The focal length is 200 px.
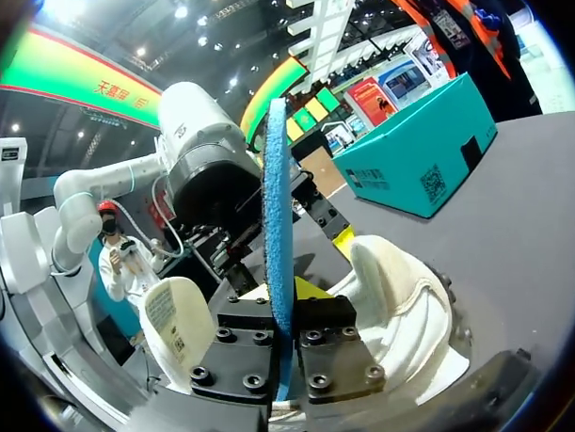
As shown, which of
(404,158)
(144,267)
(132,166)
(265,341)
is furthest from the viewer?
(144,267)

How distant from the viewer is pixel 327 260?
0.379 m

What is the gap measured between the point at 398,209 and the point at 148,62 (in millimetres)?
6491

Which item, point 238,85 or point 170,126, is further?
point 238,85

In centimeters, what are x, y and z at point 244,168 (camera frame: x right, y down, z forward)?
(-3.5, -3.8, 15.6)

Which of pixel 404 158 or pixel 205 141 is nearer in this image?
pixel 205 141

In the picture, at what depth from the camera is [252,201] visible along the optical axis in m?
0.181

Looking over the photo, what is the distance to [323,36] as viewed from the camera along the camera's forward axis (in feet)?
16.730

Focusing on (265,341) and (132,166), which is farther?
(132,166)

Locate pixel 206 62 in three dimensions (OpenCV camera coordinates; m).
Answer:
(-2.514, -4.697, 4.434)

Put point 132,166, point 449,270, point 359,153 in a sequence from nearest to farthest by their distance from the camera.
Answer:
point 449,270 < point 359,153 < point 132,166

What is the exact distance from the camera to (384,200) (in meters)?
0.380

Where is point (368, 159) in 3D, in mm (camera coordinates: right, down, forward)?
(143, -98, 322)

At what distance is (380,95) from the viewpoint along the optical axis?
5.668m

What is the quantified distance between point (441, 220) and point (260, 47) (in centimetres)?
744.3

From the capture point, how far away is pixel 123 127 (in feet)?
13.538

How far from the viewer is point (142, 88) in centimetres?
353.3

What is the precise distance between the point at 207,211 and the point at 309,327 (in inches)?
4.98

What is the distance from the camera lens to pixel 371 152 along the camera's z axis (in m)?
0.292

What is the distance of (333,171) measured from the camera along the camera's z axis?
469.2cm

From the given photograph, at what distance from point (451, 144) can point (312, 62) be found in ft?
27.579

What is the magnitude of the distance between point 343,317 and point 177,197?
132mm

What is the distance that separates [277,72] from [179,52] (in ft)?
12.429
